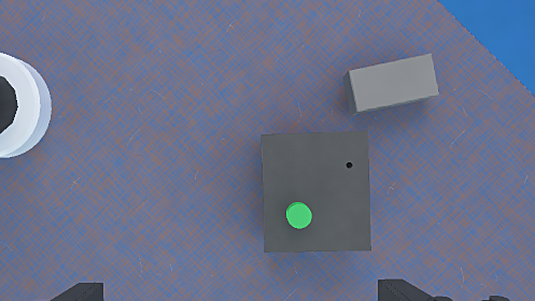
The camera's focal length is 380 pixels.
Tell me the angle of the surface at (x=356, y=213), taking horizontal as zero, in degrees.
0 deg.

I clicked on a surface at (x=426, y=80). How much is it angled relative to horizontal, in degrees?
0 deg.

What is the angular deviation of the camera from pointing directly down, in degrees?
1 deg.

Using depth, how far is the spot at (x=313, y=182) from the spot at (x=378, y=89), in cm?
9 cm.

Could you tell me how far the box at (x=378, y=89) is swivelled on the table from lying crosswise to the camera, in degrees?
12 deg.

